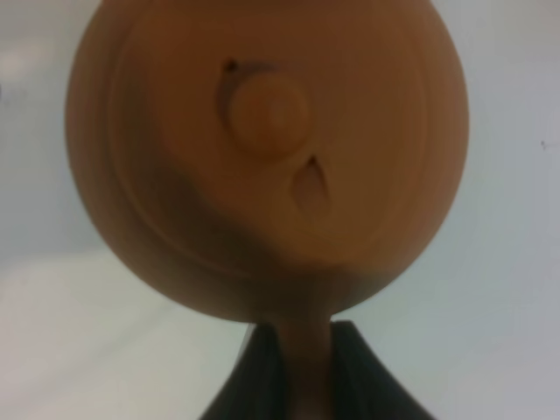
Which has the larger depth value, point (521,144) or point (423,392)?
point (423,392)
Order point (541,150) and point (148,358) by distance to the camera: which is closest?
point (541,150)
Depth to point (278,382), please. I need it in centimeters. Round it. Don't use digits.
ten centimetres
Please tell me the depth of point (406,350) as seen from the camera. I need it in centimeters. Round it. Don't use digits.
thirty-two centimetres
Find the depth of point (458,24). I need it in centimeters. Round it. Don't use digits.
twenty-six centimetres
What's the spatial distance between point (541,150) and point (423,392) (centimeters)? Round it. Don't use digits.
sixteen centimetres
